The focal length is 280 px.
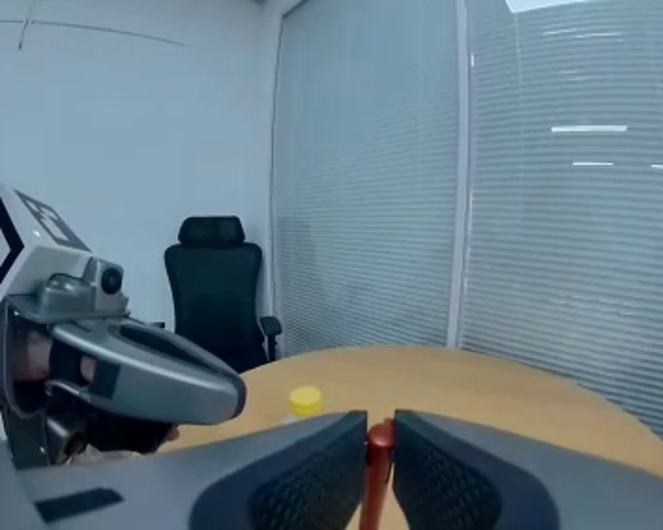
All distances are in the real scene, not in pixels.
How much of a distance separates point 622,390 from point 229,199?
76.64 inches

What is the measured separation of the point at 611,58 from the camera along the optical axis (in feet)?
1.36

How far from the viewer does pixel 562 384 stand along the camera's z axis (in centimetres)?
57.5

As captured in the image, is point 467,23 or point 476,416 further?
point 467,23

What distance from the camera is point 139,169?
133.2cm

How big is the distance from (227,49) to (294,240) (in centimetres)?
127.5

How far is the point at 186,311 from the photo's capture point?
1464 millimetres

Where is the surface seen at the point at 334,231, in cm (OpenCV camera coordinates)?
(1.1, -14.7, 123.3)

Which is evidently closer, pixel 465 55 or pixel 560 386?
pixel 560 386

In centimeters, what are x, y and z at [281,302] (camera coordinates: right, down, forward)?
(-28.5, 21.3, 161.6)

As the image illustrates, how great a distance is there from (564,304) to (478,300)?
26.0cm

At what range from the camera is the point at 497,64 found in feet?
2.14

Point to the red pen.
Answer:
(377, 482)

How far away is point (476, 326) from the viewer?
0.82 metres

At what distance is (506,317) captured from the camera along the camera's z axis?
29.23 inches

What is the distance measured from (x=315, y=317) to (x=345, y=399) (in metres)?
0.79

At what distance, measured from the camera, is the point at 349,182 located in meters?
1.14

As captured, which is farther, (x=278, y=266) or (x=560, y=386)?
(x=278, y=266)
